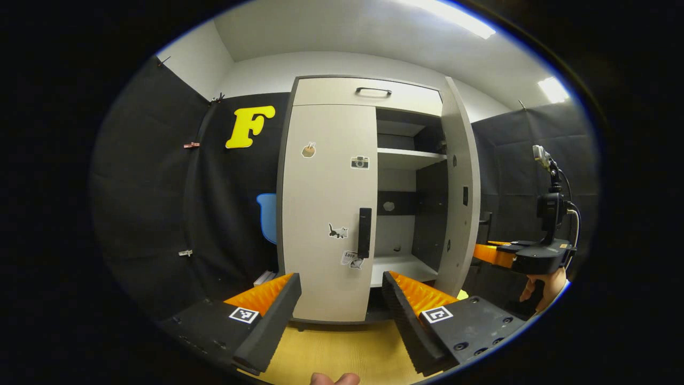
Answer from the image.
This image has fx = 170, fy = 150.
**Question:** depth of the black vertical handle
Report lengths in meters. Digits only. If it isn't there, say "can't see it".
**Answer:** 0.396

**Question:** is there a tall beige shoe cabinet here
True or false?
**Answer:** True.

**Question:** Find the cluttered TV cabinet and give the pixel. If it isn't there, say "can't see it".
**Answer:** can't see it

